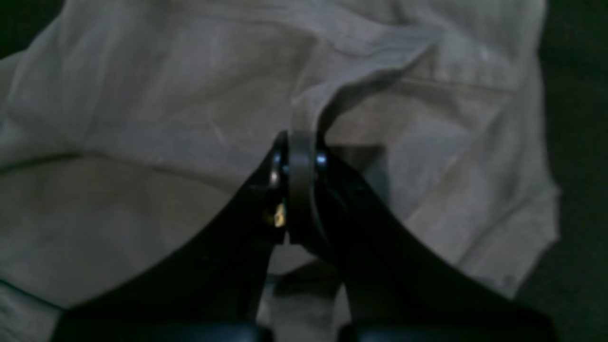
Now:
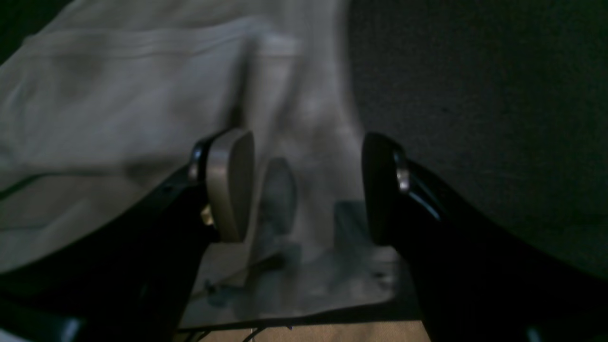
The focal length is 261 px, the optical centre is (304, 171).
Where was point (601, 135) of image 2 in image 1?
out of view
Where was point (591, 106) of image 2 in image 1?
out of view
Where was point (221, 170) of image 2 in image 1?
moved
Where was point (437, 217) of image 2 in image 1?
on the gripper
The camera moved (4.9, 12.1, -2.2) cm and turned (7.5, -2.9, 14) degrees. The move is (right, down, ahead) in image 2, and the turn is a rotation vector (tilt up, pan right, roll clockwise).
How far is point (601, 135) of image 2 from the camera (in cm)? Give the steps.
Same point in image 1: out of view, so can't triangulate
Depth by eye ≈ 14.4 cm
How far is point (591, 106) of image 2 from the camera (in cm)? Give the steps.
Same point in image 1: out of view, so can't triangulate
Depth by eye ≈ 14.3 cm
